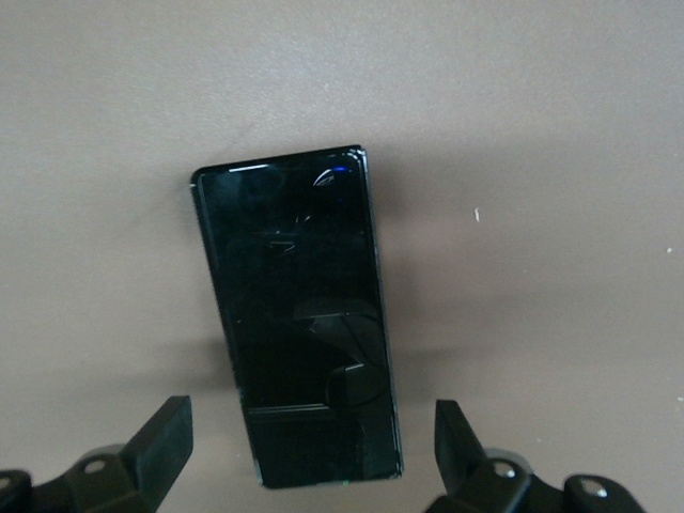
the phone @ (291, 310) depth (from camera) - 0.170m
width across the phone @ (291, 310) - 0.066m
